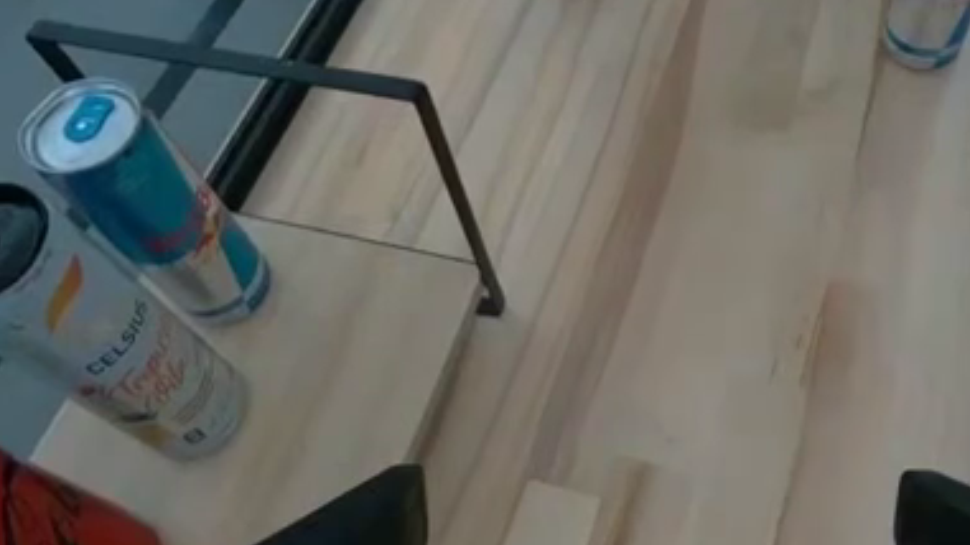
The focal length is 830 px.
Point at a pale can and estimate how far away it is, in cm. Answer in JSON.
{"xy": [1, 266], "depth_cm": 29.2}
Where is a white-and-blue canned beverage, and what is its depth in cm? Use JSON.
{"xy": [98, 146], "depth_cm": 34.4}
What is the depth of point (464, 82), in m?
0.586
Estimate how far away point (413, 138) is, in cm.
56.7
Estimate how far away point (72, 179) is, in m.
0.343
